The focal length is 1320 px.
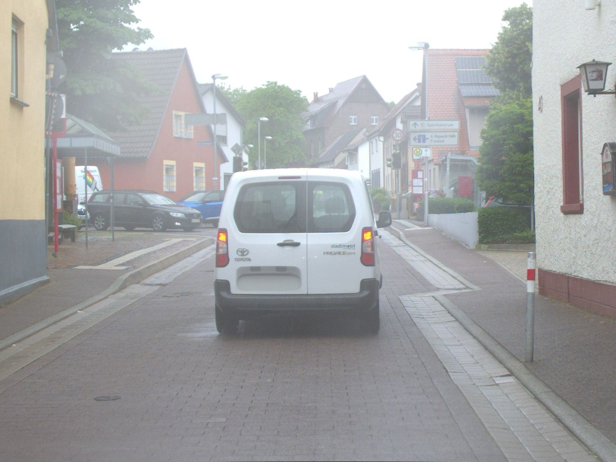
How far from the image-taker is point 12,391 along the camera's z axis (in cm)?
1068

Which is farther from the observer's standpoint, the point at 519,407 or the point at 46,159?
the point at 46,159

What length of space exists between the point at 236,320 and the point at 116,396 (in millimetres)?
3211

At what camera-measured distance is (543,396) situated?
982 cm

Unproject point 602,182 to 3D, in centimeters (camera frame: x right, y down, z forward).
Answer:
(330, -54, 1472)

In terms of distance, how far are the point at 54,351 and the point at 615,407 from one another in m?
6.39

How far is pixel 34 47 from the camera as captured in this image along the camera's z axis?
19.1 metres

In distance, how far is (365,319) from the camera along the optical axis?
13955 mm

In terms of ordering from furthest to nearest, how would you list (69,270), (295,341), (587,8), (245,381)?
(69,270), (587,8), (295,341), (245,381)

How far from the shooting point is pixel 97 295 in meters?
19.2

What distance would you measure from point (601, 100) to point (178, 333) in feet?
17.5

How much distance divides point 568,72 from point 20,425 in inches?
381

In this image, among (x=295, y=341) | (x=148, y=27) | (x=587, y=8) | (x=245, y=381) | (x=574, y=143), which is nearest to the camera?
(x=245, y=381)

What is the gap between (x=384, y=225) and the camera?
45.7 ft

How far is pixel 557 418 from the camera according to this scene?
906cm

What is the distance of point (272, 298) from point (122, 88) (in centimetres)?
2312

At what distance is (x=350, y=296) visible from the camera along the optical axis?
531 inches

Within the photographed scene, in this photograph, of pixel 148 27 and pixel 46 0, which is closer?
pixel 46 0

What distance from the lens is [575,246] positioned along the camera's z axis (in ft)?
54.0

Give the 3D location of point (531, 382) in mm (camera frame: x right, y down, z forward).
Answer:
(1780, 1201, 10511)

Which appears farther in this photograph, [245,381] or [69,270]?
[69,270]

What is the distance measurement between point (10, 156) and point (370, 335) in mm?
6292

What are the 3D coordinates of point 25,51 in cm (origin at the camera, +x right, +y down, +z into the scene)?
(-403, -254, 1883)
